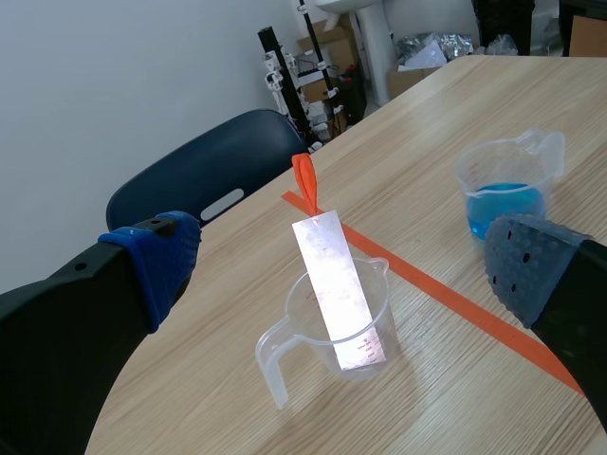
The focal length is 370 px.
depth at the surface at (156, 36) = 133.1cm
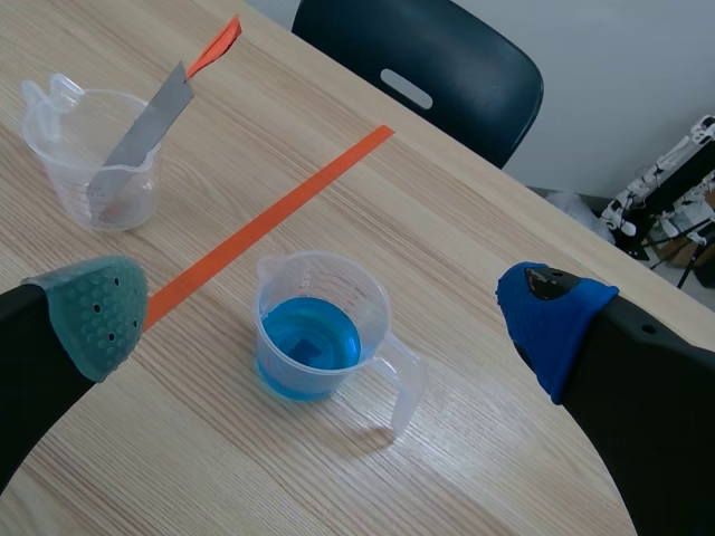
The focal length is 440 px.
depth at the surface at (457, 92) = 70.6cm
